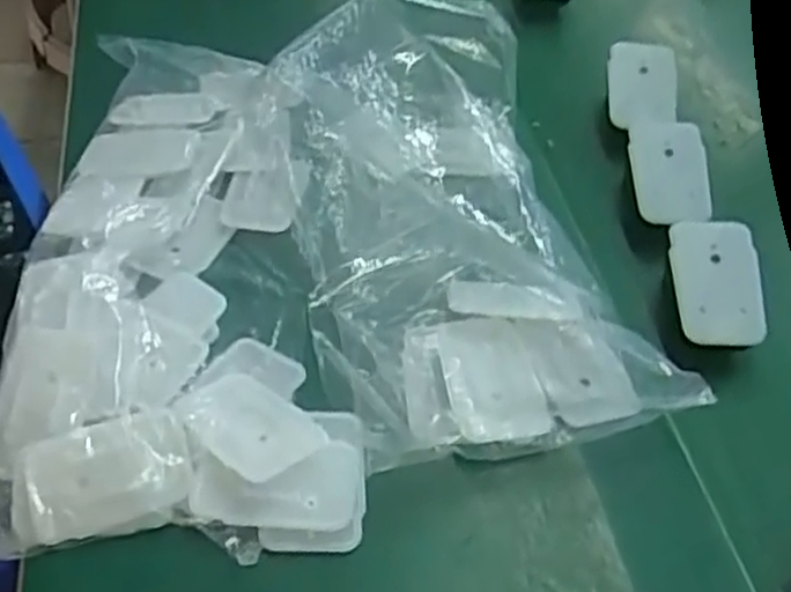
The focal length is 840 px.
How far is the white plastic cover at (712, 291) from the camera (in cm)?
42.6
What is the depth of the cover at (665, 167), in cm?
48.3
